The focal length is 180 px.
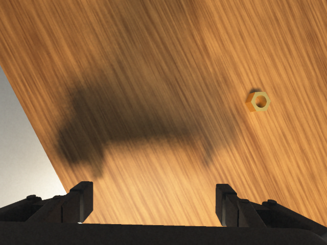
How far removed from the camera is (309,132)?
200 mm

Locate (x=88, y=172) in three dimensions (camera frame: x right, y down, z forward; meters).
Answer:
(-0.069, 0.046, 0.164)

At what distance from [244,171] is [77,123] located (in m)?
0.171

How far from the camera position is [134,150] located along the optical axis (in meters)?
0.170

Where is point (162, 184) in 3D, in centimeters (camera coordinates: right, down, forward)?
(-0.1, 6.0, 17.4)

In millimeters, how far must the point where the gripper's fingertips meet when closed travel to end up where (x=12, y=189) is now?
126

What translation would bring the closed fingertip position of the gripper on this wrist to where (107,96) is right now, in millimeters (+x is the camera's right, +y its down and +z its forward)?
(-45, -80, 35)

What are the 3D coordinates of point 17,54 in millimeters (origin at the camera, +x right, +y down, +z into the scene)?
(-127, -59, 156)

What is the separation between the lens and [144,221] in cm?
17.1

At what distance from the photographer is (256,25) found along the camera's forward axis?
0.632 feet

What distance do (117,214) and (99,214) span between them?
0.016 meters

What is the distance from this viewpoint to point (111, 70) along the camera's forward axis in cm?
16.8

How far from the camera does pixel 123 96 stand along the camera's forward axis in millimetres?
170

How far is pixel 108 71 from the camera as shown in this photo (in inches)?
6.61

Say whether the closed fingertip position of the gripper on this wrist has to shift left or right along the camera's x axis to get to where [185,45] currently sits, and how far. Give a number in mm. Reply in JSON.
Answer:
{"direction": "right", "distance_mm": 29}

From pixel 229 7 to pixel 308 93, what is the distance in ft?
0.423

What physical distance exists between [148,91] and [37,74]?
9.8 cm

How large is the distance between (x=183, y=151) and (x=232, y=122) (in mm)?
59

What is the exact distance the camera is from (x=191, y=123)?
0.179 m

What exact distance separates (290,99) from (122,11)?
0.647ft

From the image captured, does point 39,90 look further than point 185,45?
No

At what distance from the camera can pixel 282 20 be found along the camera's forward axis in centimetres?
19.8
